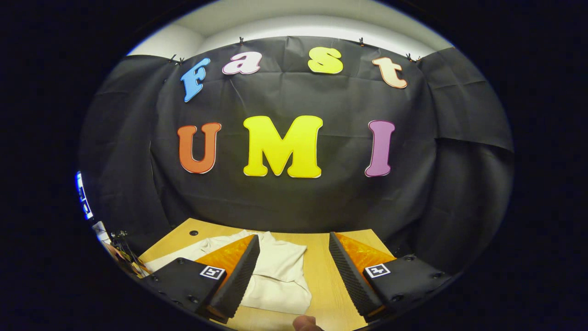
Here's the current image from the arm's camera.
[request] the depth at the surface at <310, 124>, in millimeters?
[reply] 651mm
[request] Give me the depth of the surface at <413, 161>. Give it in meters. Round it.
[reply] 0.64m
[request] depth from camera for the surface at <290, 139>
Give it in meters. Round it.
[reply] 0.66m
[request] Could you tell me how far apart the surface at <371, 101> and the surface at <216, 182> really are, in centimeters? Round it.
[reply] 96cm
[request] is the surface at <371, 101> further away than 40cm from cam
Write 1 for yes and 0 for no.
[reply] 1
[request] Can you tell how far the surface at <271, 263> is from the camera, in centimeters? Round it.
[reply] 47cm
